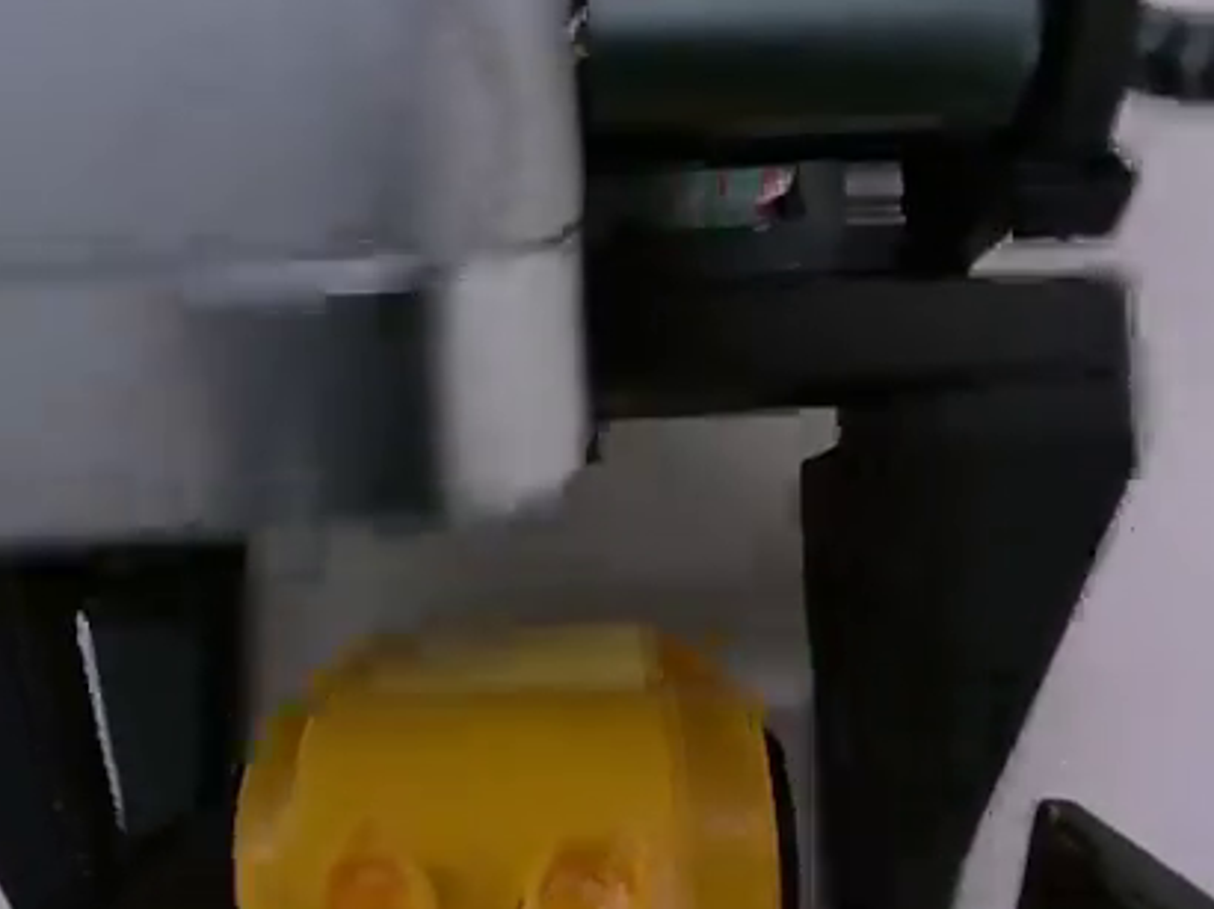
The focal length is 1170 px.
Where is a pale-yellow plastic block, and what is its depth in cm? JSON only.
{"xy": [507, 863], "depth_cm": 9.1}
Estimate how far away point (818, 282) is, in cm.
9.7
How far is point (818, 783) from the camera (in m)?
0.145
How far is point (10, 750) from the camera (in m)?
0.107
